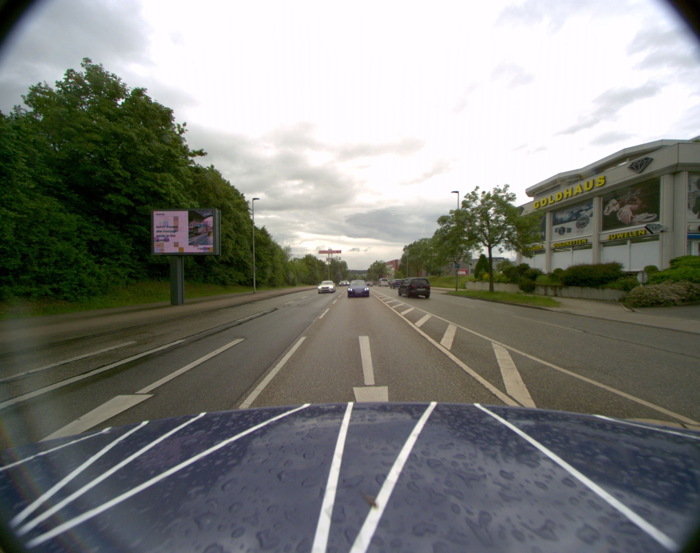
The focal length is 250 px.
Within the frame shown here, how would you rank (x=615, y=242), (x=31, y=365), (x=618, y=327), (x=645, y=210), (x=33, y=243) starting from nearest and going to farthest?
(x=31, y=365) < (x=618, y=327) < (x=33, y=243) < (x=645, y=210) < (x=615, y=242)

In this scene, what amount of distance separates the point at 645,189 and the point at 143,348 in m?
32.2

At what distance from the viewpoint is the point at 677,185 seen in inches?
685

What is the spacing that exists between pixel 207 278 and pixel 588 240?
126 ft

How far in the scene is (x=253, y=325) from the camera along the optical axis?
936 cm

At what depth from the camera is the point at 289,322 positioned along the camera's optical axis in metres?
9.74

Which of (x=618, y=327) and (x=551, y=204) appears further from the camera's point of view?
(x=551, y=204)

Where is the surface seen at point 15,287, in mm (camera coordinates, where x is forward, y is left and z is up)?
(11236, 15350, -386)

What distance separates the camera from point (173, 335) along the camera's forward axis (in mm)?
7958

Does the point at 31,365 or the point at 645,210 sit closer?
the point at 31,365

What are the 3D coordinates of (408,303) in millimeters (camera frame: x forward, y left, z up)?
(15599, -3618, -1526)

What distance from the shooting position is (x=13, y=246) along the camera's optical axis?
11.1 metres

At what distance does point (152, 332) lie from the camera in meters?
8.54

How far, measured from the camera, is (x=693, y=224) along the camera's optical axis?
17492mm

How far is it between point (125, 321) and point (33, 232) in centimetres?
678

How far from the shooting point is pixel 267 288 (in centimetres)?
3709

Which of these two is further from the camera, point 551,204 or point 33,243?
point 551,204

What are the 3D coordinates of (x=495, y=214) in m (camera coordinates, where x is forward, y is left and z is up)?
(19.24, -11.30, 5.05)

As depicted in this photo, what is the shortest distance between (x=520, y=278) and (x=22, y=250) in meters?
34.9

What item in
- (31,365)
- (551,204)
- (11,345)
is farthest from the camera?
(551,204)

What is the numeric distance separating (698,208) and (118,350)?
110ft

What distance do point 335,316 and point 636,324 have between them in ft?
36.3

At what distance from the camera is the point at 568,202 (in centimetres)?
2531
